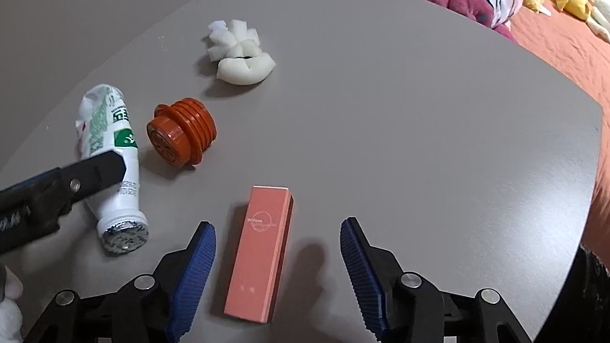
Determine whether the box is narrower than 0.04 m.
yes
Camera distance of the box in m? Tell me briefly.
0.123 m or so.
